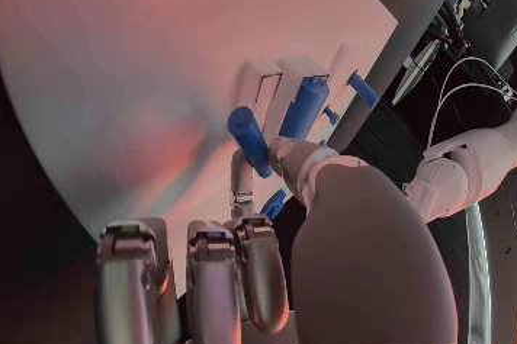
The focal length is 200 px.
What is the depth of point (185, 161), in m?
0.119
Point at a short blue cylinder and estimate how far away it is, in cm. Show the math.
Pixel: (305, 108)
Edges: (294, 103), (319, 115)
Size in pixels = sqrt((319 - 294)^2 + (115 - 103)^2) = 28 px
Actual size: about 2.1 cm
Depth = focal length * actual size / size in pixels = 200 * 2.1 / 28 = 15.0 cm
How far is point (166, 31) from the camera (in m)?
0.058
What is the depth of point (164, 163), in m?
0.105
